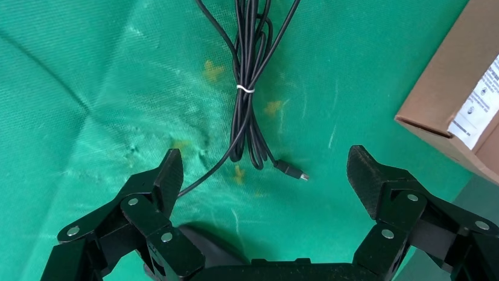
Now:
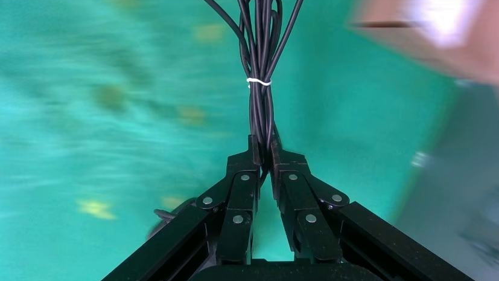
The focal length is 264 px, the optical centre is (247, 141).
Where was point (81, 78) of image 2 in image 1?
[161, 132]
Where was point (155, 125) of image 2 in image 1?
[210, 179]
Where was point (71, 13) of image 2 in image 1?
[171, 80]
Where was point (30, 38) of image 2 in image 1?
[132, 96]
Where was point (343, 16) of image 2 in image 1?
[393, 106]
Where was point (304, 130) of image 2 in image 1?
[336, 199]
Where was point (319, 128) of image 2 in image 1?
[350, 199]
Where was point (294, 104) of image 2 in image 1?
[333, 175]
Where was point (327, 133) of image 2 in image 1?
[356, 204]
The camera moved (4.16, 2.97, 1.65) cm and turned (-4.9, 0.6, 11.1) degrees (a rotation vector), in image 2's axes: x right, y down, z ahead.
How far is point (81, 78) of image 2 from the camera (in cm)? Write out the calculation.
In image 1: (161, 132)
Lens distortion: small
Without the rotation = (161, 132) rotated by (4.9, -0.6, -11.1) degrees = (155, 127)
Disparity in x = 155 − 81 = 74 px
Pixels from centre = 155 − 247 = -92 px
Depth = (focal length × move right − pixels from centre × move ahead) / disparity = (264 × 4.16 − (-92) × 1.65) / 74 = (1098.24 − (-151.8)) / 74 = 1250.04 / 74 = 16.9 cm
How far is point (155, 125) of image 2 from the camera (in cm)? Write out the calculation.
In image 1: (210, 179)
Lens distortion: small
Without the rotation = (210, 179) rotated by (4.9, -0.6, -11.1) degrees = (213, 163)
Disparity in x = 213 − 155 = 58 px
Pixels from centre = 213 − 247 = -34 px
Depth = (focal length × move right − pixels from centre × move ahead) / disparity = (264 × 4.16 − (-34) × 1.65) / 58 = (1098.24 − (-56.1)) / 58 = 1154.34 / 58 = 19.9 cm
